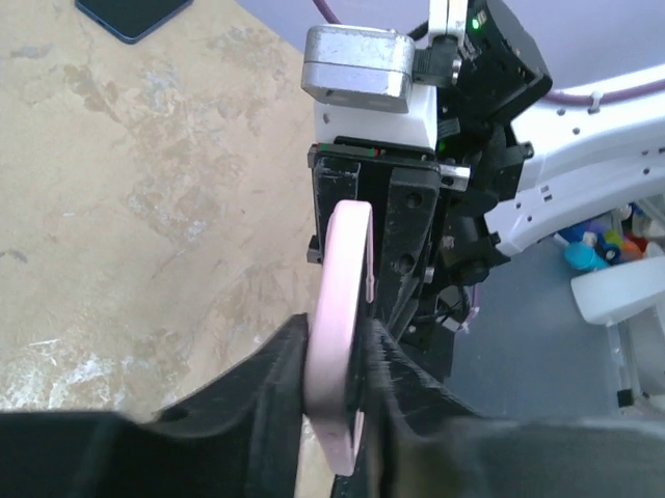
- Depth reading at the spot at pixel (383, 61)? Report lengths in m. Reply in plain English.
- Somewhere near 0.164 m.
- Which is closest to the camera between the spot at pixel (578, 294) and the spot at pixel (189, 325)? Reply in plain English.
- The spot at pixel (189, 325) is nearer the lens.
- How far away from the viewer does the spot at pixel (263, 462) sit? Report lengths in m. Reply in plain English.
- Maybe 0.085 m.
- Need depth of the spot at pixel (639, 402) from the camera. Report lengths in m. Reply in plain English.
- Estimated at 0.733 m.
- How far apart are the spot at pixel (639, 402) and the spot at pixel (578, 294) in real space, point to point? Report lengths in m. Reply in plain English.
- Around 0.207 m, point to point.
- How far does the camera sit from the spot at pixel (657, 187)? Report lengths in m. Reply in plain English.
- About 0.389 m from the camera.
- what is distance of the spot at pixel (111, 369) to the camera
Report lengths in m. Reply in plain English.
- Roughly 0.367 m.
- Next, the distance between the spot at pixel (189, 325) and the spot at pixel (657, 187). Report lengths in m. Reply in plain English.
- About 0.447 m apart.
